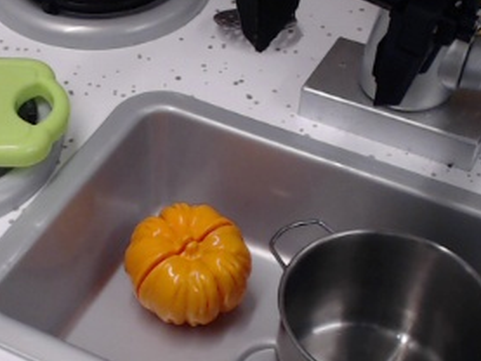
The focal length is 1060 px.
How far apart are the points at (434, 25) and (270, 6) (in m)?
0.07
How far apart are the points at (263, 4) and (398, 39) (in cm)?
5.6
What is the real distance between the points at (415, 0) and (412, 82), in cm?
3.4
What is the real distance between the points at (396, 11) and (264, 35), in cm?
6.7
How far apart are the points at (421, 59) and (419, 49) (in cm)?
0.5
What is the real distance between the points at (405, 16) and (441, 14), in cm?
1.2
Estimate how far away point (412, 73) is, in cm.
36.3
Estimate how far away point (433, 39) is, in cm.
35.1
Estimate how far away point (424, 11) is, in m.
0.34
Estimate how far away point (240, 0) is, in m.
0.39
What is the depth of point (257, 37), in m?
0.40
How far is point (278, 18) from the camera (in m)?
0.41
